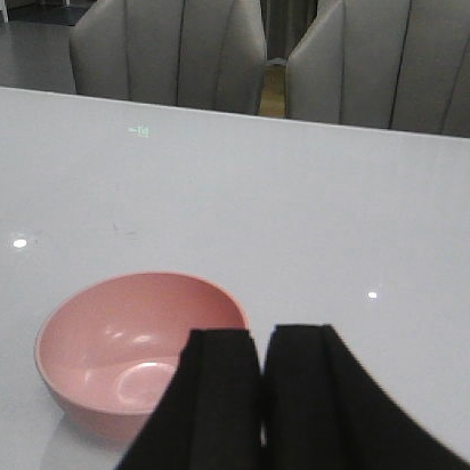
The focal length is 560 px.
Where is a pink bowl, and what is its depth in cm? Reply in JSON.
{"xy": [108, 348], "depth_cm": 40.6}
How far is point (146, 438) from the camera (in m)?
0.077
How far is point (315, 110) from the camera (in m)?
1.246
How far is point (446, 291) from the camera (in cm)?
51.0
